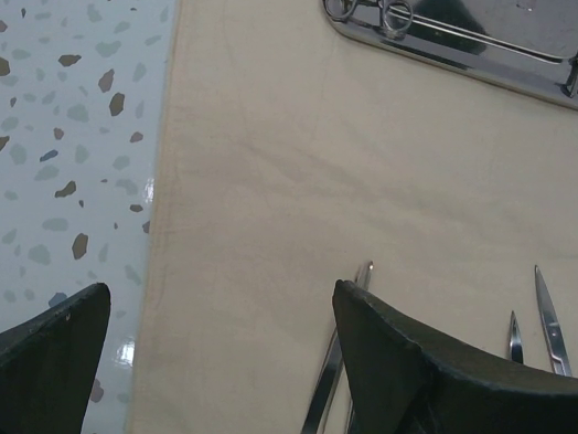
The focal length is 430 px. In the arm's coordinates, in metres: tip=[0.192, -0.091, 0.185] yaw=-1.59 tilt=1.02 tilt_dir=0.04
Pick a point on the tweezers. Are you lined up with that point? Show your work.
Tweezers: at (332, 366)
Where the gripper would land if lowered straight down: (253, 295)
Offset right in the image: about 0.056 m
Offset up in the image: about -0.050 m
Image right, in the arm's axes = (cos(yaw), sin(yaw)) = (cos(-1.59), sin(-1.59)) = (-0.019, -1.000)
Image up, in the arm's axes = (-sin(yaw), cos(yaw)) = (1.000, -0.019)
Move = offset right * image right + offset up * image up = 0.056 * (-0.019, -1.000) + (-0.050) * (1.000, -0.019) = (-0.051, -0.055) m
New position = tip + move = (0.192, -0.091) + (-0.051, -0.055) = (0.141, -0.146) m
Distance to move = sqrt((-0.051)^2 + (-0.055)^2) = 0.075 m
Lined up (within 0.02 m)? 0.075 >= 0.02, so no
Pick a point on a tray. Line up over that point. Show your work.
Tray: at (501, 19)
Where the gripper would land if lowered straight down: (253, 295)
Offset right in the image: about 0.195 m
Offset up in the image: about 0.211 m
Image right, in the arm's axes = (cos(yaw), sin(yaw)) = (cos(-1.59), sin(-1.59)) = (-0.019, -1.000)
Image up, in the arm's axes = (-sin(yaw), cos(yaw)) = (1.000, -0.019)
Move = offset right * image right + offset up * image up = 0.195 * (-0.019, -1.000) + 0.211 * (1.000, -0.019) = (0.207, -0.199) m
New position = tip + move = (0.192, -0.091) + (0.207, -0.199) = (0.399, -0.290) m
Distance to move = sqrt(0.207^2 + (-0.199)^2) = 0.287 m
Lined up already (within 0.02 m)? 0.287 >= 0.02, so no
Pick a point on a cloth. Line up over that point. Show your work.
Cloth: at (320, 151)
Where the gripper would land if lowered straight down: (253, 295)
Offset right in the image: about 0.051 m
Offset up in the image: about 0.107 m
Image right, in the arm's axes = (cos(yaw), sin(yaw)) = (cos(-1.59), sin(-1.59)) = (-0.019, -1.000)
Image up, in the arm's axes = (-sin(yaw), cos(yaw)) = (1.000, -0.019)
Move = offset right * image right + offset up * image up = 0.051 * (-0.019, -1.000) + 0.107 * (1.000, -0.019) = (0.106, -0.053) m
New position = tip + move = (0.192, -0.091) + (0.106, -0.053) = (0.298, -0.144) m
Distance to move = sqrt(0.106^2 + (-0.053)^2) = 0.119 m
Lined up already (within 0.02 m)? 0.119 >= 0.02, so no
